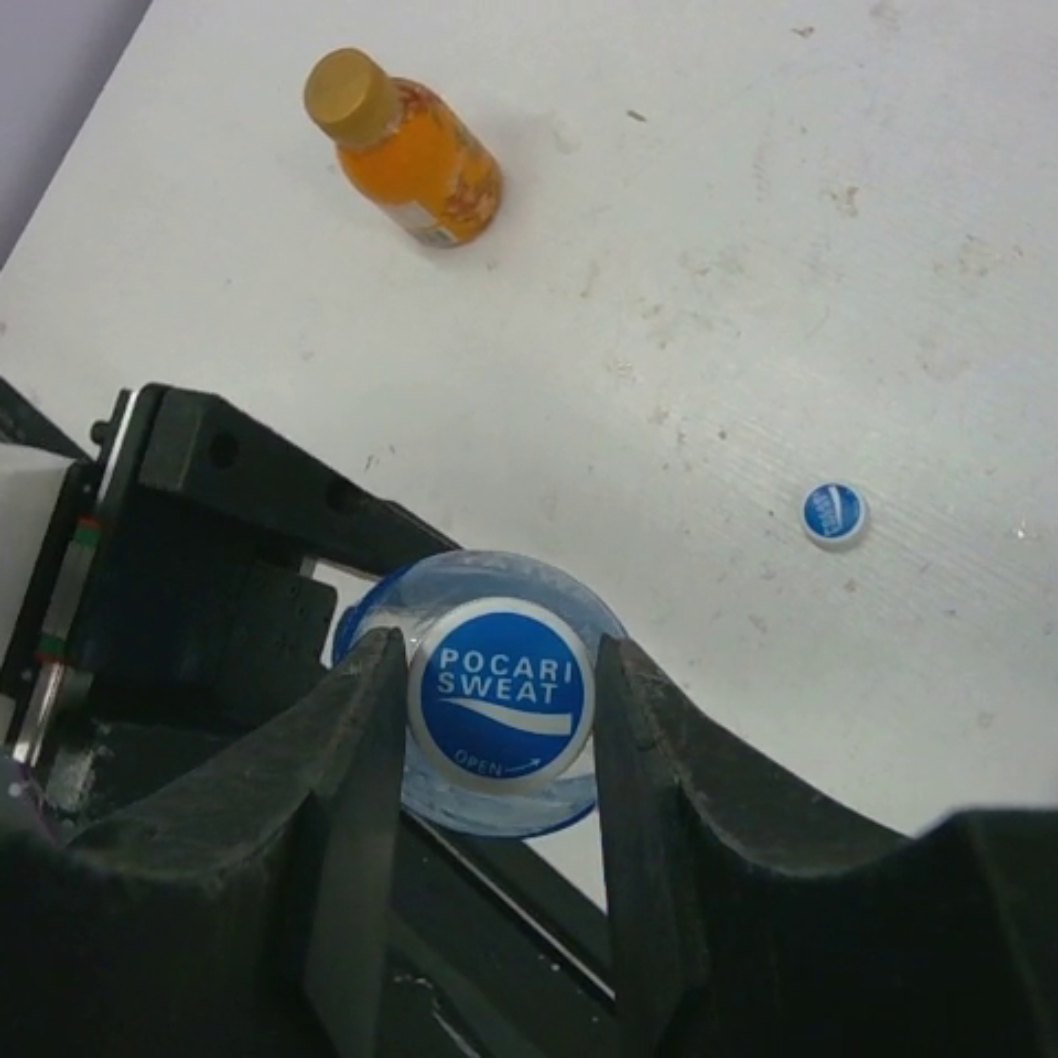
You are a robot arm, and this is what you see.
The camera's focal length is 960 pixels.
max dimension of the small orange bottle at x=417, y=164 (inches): 4.8
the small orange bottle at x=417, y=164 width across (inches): 2.4
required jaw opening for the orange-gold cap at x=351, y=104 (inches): 1.7
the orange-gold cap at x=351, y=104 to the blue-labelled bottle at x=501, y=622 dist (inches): 14.8
